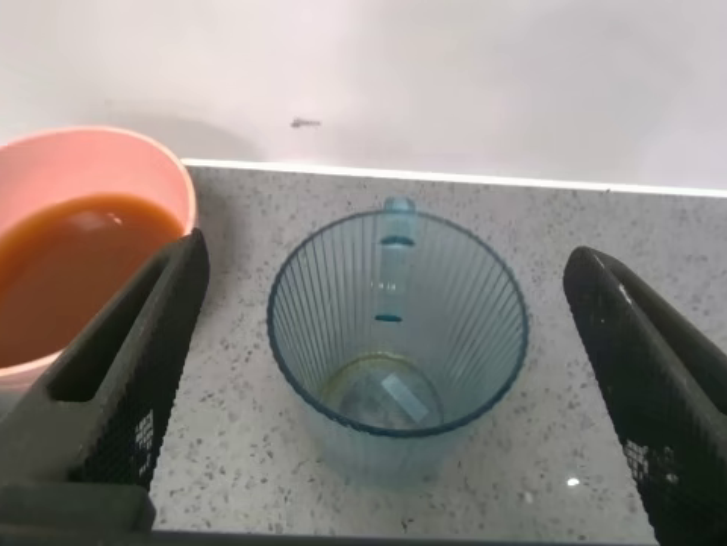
The photo places the reddish-brown liquid located at <55, 284> at a depth of 27.1 cm.
The estimated depth of the cup located at <396, 352> from the camera is 25.7 cm.
The photo places the bowl located at <170, 172> at a depth of 25.6 cm.
